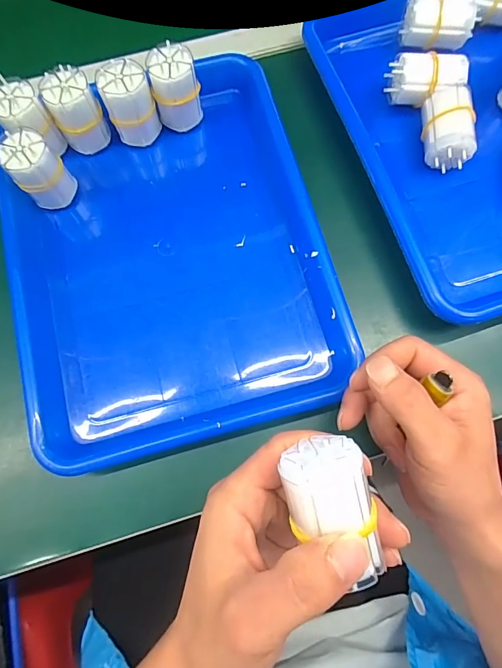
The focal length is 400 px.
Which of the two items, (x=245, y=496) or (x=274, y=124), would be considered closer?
(x=245, y=496)

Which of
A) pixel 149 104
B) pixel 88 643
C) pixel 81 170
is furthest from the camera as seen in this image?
pixel 88 643

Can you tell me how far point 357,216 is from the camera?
0.360 meters

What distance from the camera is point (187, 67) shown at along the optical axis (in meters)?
0.323

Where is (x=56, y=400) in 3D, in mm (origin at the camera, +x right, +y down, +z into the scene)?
(-149, 51, 304)

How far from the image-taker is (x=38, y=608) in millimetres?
593

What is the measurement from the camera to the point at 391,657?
0.347 metres

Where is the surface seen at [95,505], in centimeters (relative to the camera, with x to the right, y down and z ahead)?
(-11.7, 13.0, 30.1)

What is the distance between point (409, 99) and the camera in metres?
0.353

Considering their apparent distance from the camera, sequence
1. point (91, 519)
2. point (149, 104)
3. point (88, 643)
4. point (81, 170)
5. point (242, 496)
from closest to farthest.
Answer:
point (242, 496), point (91, 519), point (149, 104), point (81, 170), point (88, 643)

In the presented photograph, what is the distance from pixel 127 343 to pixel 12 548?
169 millimetres

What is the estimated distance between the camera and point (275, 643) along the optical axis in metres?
0.157

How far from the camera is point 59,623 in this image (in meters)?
0.612

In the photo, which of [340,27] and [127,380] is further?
[340,27]

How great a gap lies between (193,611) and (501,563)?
18.0 cm

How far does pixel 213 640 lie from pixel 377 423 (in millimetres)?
158

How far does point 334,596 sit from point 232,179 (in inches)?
12.80

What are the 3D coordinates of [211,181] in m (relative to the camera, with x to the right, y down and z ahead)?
(-0.037, -0.141, 0.365)

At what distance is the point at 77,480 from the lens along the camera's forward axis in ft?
0.998

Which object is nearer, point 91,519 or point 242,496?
point 242,496

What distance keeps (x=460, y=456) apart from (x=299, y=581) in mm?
113

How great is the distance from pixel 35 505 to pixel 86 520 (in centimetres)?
4.0

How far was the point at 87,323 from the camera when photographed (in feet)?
1.079
